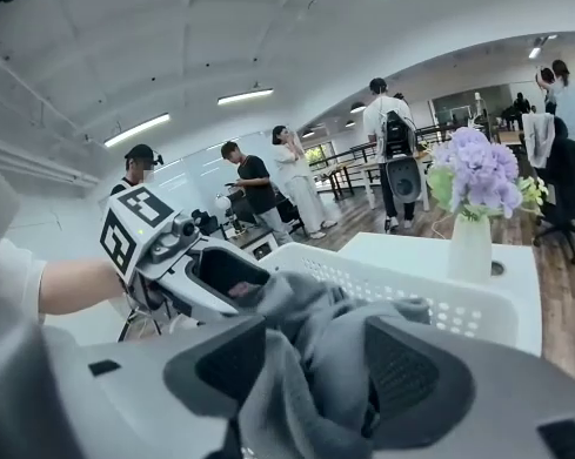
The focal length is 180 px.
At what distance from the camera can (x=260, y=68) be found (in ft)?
11.119

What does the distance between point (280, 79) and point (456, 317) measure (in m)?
5.472

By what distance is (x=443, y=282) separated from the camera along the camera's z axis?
0.126 meters

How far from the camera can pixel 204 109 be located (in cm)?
364.3

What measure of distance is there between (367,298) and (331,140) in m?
5.369

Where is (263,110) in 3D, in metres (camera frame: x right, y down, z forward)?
(-0.696, -3.172, 4.272)

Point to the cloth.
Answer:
(321, 371)

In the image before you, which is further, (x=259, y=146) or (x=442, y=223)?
(x=259, y=146)

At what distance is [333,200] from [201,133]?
11.737ft

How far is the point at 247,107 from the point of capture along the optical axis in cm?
407.3

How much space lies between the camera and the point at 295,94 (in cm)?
404.3

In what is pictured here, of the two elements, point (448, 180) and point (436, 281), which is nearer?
point (436, 281)

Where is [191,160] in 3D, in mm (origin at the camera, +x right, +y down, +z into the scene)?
(-2379, -1674, 3988)

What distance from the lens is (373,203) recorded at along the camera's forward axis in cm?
271.3

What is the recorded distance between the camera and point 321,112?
383.9cm

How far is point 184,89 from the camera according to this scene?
3.006 metres

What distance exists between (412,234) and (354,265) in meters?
1.970

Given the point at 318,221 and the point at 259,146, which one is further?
the point at 259,146
